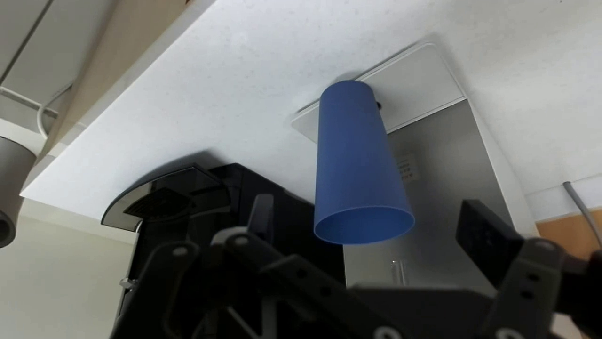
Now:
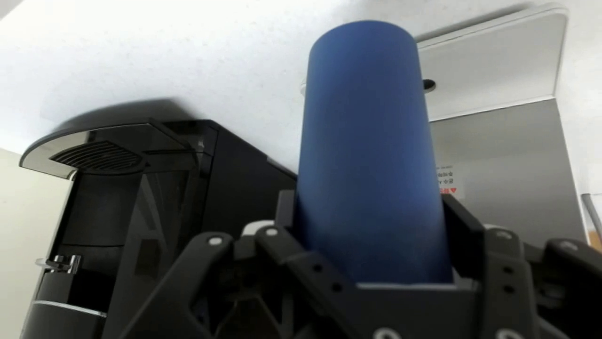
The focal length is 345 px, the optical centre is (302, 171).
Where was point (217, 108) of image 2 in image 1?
[240, 152]
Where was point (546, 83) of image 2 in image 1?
[454, 89]
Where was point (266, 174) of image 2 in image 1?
[285, 202]
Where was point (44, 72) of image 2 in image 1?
[123, 145]
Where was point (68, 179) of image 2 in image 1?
[135, 231]
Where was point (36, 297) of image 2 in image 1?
[121, 311]
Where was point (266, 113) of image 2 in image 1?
[275, 150]
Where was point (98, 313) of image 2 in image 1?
hidden
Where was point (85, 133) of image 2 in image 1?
[149, 183]
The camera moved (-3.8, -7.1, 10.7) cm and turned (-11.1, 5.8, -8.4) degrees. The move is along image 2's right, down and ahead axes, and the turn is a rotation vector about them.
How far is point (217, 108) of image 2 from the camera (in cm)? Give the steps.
Match in image 1: (240, 152)
Lens distortion: small
Corrected for the turn = (240, 152) rotated by (11.1, -5.8, 8.4) degrees = (209, 70)
Parallax in y = 70 - 108 = -38 px
Pixels from centre = 70 - 171 = -101 px
Depth = (focal length * move down - pixels from centre * move ahead) / parallax = (345 * (-7.1) - (-101) * 10.7) / (-38) = (-2449.5 - (-1080.7)) / (-38) = -1368.8 / (-38) = 36.0 cm
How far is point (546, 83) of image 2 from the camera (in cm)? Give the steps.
Match in image 1: (454, 89)
Lens distortion: small
Corrected for the turn = (454, 89) rotated by (11.1, -5.8, 8.4) degrees = (437, 41)
Parallax in x = 437 - 546 = -109 px
Pixels from centre = 437 - 302 = 135 px
Depth = (focal length * move right - pixels from centre * move ahead) / parallax = (345 * (-3.8) - 135 * 10.7) / (-109) = (-1311 - 1444.5) / (-109) = -2755.5 / (-109) = 25.3 cm
